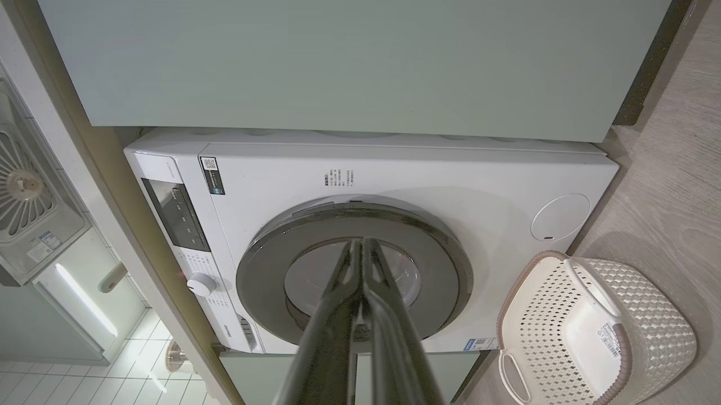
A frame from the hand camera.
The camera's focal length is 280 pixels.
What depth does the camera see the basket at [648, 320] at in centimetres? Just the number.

34.2

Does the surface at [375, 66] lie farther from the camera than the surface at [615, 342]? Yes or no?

No.

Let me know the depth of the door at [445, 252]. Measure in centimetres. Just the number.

49.6

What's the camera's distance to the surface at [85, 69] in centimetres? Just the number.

34.6

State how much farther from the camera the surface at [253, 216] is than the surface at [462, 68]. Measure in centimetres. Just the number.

12.7

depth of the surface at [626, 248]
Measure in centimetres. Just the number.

46.1

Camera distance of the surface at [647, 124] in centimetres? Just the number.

43.0

